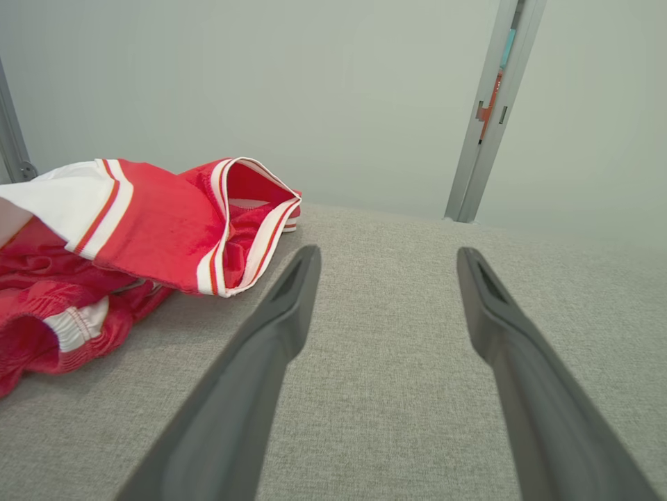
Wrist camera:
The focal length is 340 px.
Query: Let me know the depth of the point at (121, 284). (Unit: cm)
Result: about 25.4 centimetres
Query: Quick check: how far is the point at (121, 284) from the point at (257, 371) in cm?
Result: about 22.5 centimetres
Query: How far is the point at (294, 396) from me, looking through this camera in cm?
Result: about 21.9 centimetres
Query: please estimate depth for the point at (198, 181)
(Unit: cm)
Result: about 30.4 centimetres
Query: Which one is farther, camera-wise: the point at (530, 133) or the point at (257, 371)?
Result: the point at (530, 133)
